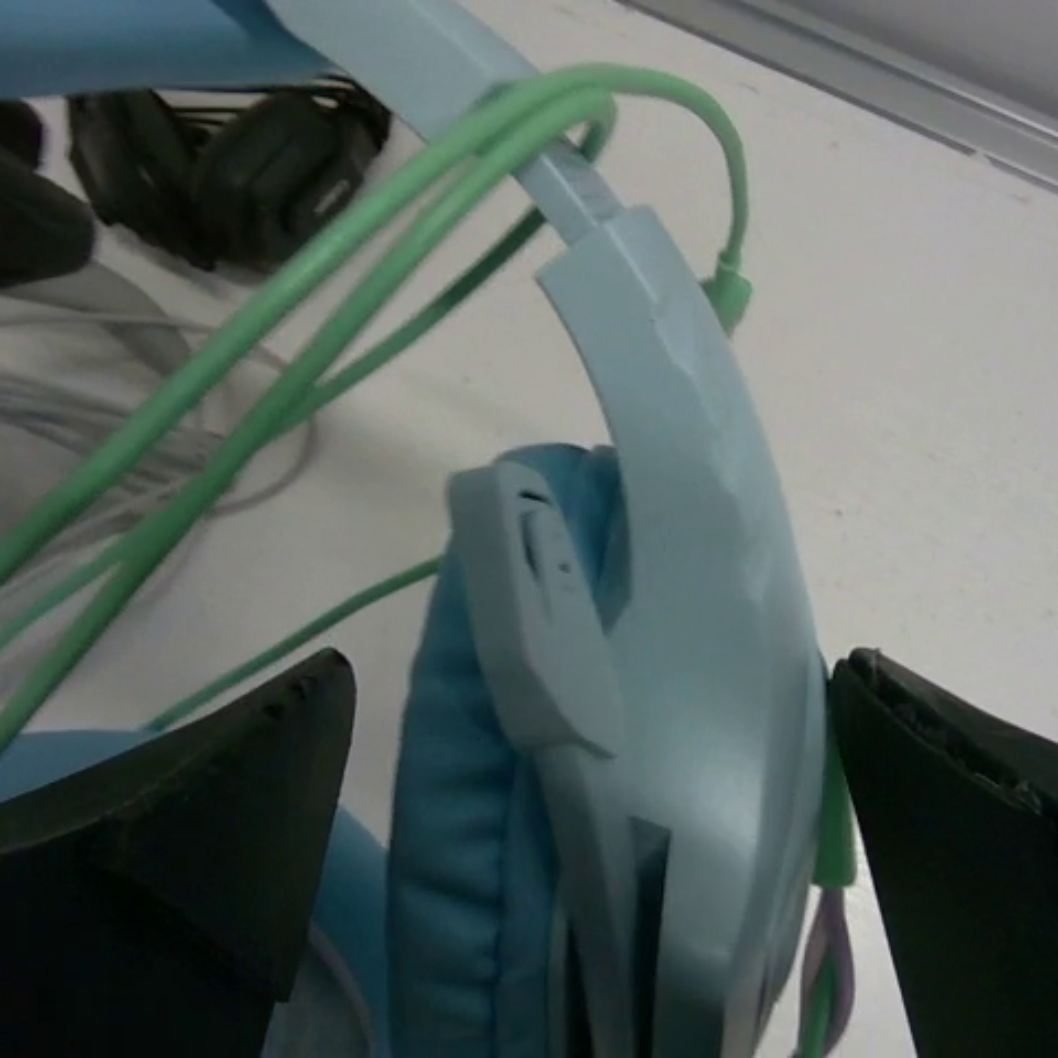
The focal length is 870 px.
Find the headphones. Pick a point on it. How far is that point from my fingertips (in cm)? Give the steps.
Where the fingertips would meet: at (592, 671), depth ≈ 14.9 cm
Headphones: at (212, 186), depth ≈ 38.8 cm
Ahead = object depth − fingertip depth = 38.8 − 14.9 = 23.9 cm
Right of the fingertips ≈ -17.5 cm
Down from the fingertips ≈ -18.1 cm
Distance = √(ahead² + right² + down²) = √(23.9² + (-17.5)² + (-18.1)²) = 34.7 cm
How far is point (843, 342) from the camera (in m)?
0.440
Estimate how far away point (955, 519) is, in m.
0.419
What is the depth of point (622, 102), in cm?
47.2
